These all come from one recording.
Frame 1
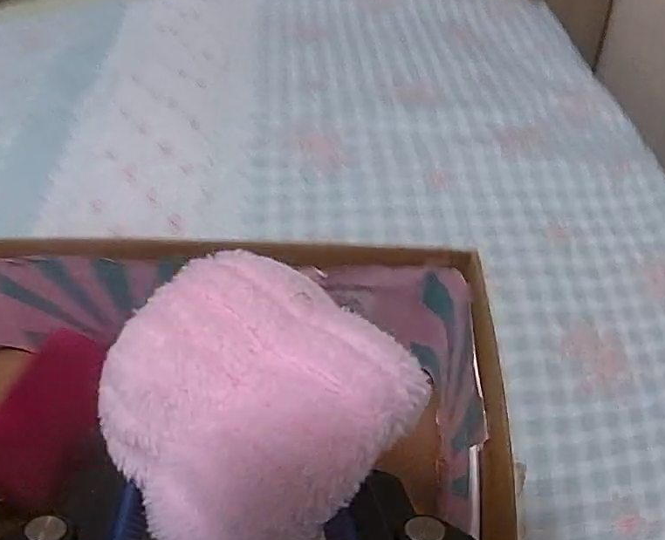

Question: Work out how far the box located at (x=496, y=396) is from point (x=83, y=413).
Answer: The real-world distance between the box located at (x=496, y=396) and point (x=83, y=413) is approximately 19.5 centimeters.

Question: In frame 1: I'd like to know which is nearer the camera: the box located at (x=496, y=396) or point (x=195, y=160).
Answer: Of the box located at (x=496, y=396) and point (x=195, y=160), the lower depth value goes to the box located at (x=496, y=396).

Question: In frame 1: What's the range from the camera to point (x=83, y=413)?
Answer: The camera is separated from point (x=83, y=413) by 24.2 centimeters.

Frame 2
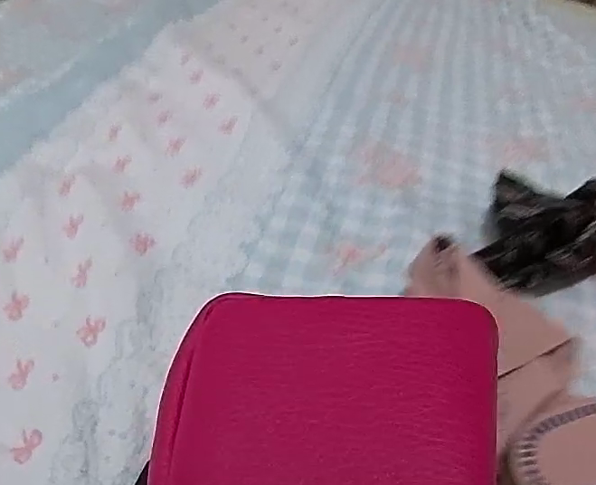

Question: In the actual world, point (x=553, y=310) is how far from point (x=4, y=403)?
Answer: The real-world distance between point (x=553, y=310) and point (x=4, y=403) is approximately 24.3 centimeters.

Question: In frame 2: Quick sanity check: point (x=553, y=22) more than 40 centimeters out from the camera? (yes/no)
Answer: yes

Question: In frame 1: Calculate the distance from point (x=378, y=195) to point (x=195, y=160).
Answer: Measured point to point, point (x=378, y=195) and point (x=195, y=160) are 15.1 centimeters apart.

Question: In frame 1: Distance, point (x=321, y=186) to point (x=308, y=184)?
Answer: As the crow flies, point (x=321, y=186) to point (x=308, y=184) is 1.0 centimeters.

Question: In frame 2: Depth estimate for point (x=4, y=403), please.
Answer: Seen from the camera, point (x=4, y=403) lies at a depth of 19.1 centimeters.

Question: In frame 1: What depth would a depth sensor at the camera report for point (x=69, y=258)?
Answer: The depth of point (x=69, y=258) is 24.3 centimeters.

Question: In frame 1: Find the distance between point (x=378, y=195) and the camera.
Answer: The picture puts point (x=378, y=195) at a depth of 39.2 centimeters.

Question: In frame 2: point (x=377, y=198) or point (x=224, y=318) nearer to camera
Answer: In the comparison between point (x=377, y=198) and point (x=224, y=318), the closer to the camera is point (x=224, y=318).

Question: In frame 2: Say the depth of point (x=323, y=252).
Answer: Point (x=323, y=252) sits 26.6 centimeters from the camera.

